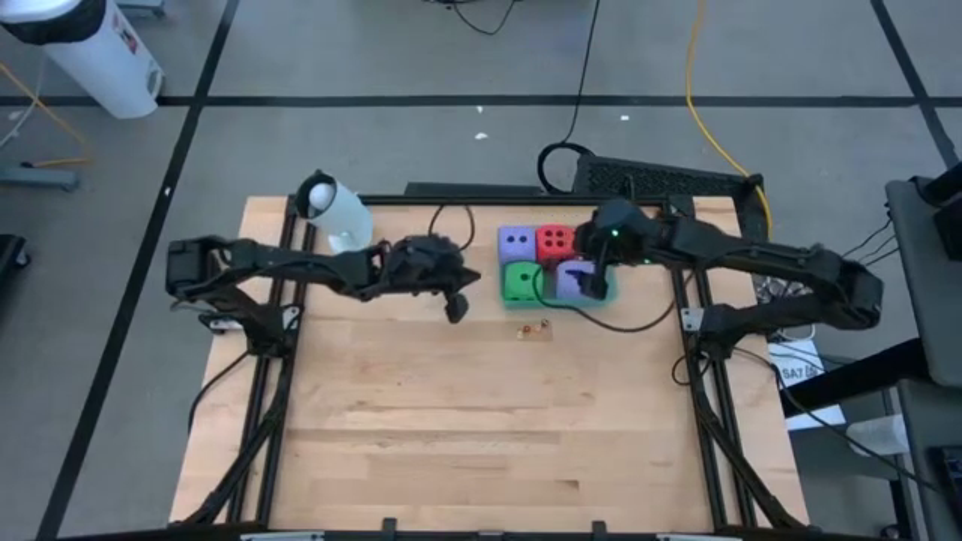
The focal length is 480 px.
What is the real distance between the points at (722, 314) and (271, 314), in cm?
84.8
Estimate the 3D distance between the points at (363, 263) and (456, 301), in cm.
17.6
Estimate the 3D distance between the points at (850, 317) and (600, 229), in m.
0.377
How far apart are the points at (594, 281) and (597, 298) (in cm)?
3.1
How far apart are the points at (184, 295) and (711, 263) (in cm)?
77.5
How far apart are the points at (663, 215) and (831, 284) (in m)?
0.245
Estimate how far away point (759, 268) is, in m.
0.696
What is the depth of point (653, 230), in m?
0.753
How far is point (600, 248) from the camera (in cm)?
82.2
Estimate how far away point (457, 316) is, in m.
0.862
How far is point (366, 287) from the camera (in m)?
0.792
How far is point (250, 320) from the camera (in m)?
0.857
